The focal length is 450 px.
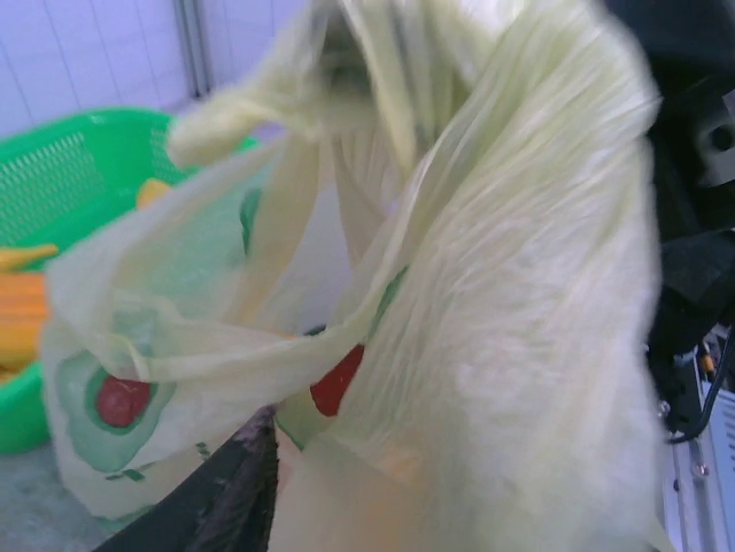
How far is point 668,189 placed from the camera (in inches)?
4.60

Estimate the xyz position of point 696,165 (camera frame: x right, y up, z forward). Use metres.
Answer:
(0.082, 0.028, 0.111)

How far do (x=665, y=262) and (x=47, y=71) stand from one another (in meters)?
0.76

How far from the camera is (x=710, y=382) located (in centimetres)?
40.7

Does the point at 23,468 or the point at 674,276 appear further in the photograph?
the point at 674,276

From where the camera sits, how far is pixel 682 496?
0.33 m

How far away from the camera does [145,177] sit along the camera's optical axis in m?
0.55

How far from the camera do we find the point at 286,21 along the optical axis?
28.31 inches

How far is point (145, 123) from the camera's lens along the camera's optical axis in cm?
51.5

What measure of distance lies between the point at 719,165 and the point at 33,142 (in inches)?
22.00

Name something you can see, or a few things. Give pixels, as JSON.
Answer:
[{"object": "bag", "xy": [494, 288]}]

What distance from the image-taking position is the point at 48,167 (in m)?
0.47

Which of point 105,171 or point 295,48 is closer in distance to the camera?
point 295,48

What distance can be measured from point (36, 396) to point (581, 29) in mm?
326

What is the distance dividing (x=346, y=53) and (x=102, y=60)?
29.72 inches

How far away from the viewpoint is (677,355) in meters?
0.41

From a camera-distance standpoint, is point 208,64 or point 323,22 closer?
point 323,22

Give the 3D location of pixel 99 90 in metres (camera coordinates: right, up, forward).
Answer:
(-0.404, 0.284, 0.674)
